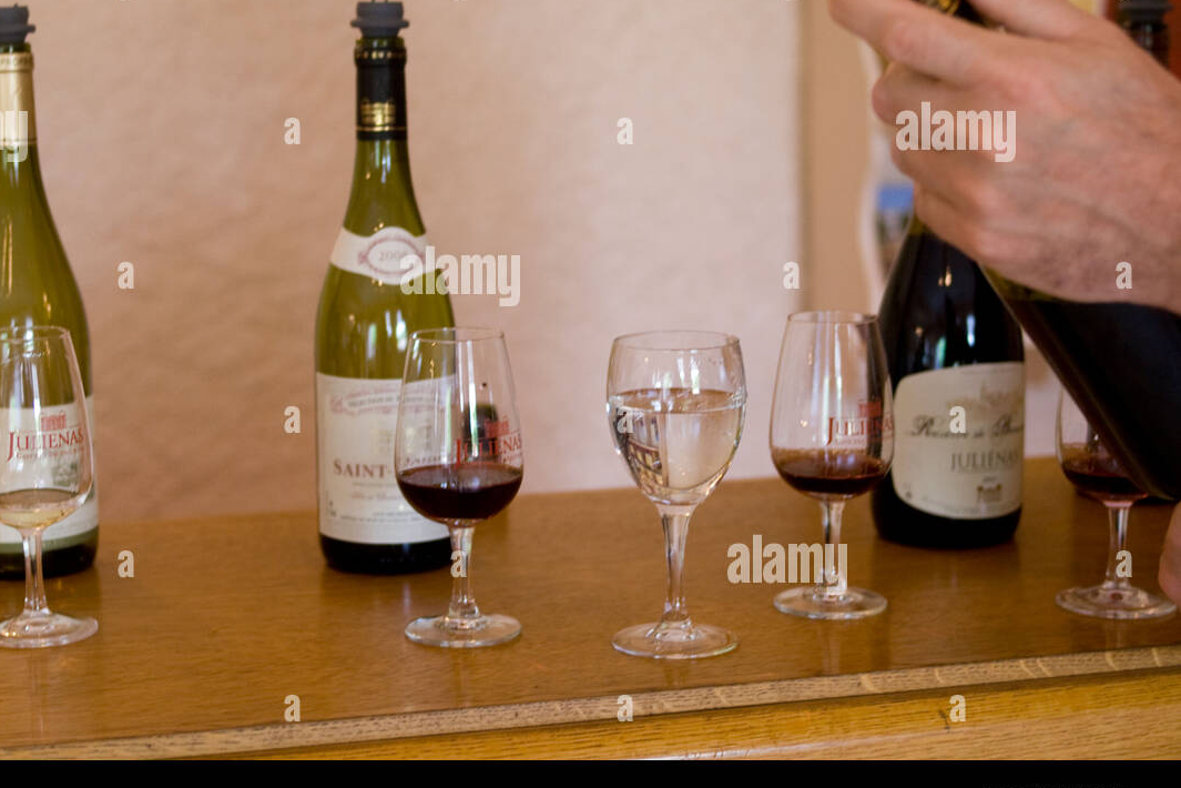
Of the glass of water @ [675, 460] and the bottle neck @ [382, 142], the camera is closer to the glass of water.
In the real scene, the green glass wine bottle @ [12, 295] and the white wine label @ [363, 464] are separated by 0.23 metres, point to point.
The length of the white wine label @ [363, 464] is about 0.09 metres.
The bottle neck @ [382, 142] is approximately 0.03 metres in width.
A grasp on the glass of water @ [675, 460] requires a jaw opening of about 0.05 metres.
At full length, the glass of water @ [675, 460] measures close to 0.15 metres.
